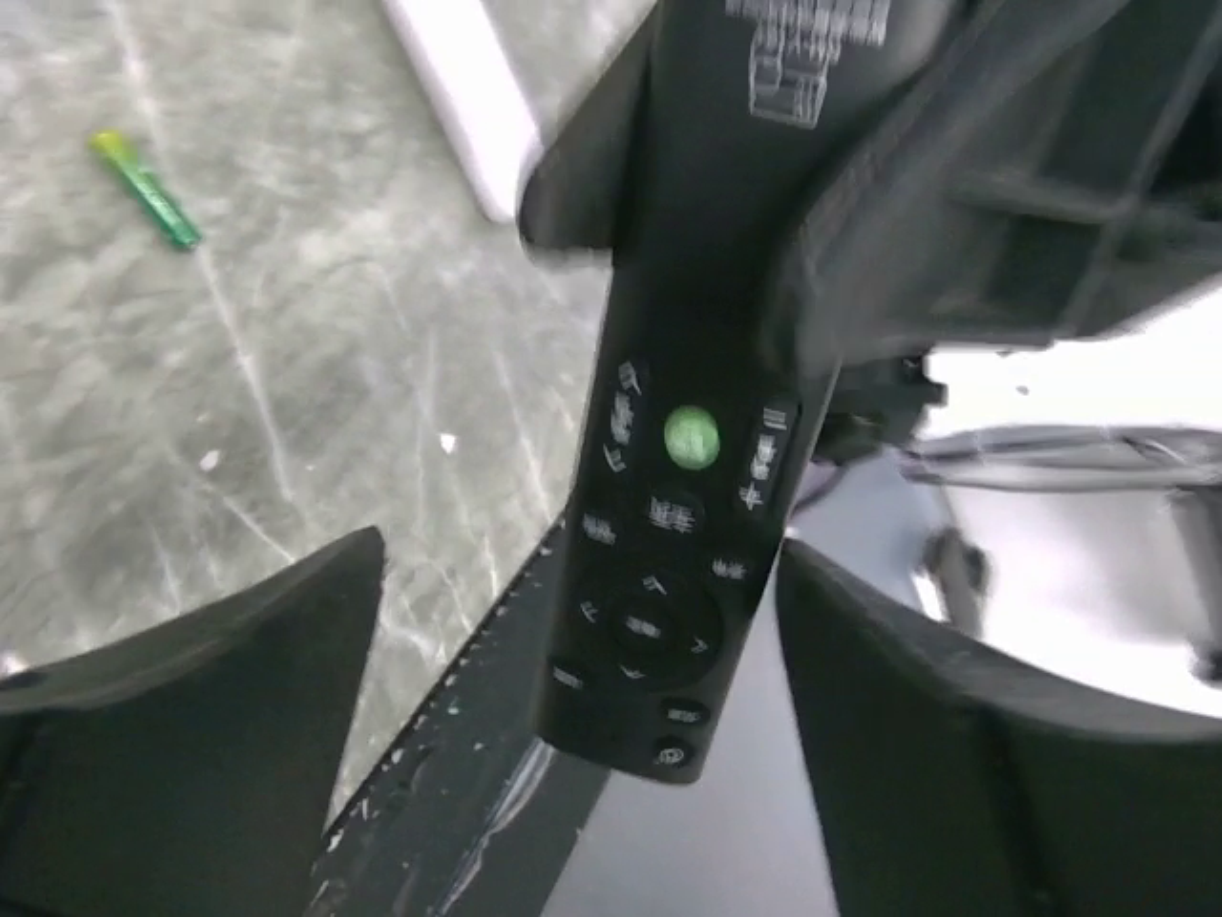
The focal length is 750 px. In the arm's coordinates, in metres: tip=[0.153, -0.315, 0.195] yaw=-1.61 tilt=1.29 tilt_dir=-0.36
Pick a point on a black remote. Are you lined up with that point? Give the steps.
Black remote: at (669, 516)
Going straight down, the gripper lands at: (578, 552)
Offset right in the image: about -0.011 m (measured parallel to the ground, though from here the point appears right of the landing spot)
Offset up in the image: about 0.002 m
Image right, in the arm's axes = (cos(yaw), sin(yaw)) = (cos(-1.61), sin(-1.61)) = (-0.039, -0.999)
Image up, in the arm's axes = (-sin(yaw), cos(yaw)) = (0.999, -0.039)
Move = offset right * image right + offset up * image up = -0.011 * (-0.039, -0.999) + 0.002 * (0.999, -0.039) = (0.002, 0.011) m
Goal = tip + move = (0.153, -0.315) + (0.002, 0.011) = (0.155, -0.304) m
Distance to move = sqrt(0.002^2 + 0.011^2) = 0.011 m
Lined up (within 0.02 m)? 0.011 < 0.02, so yes
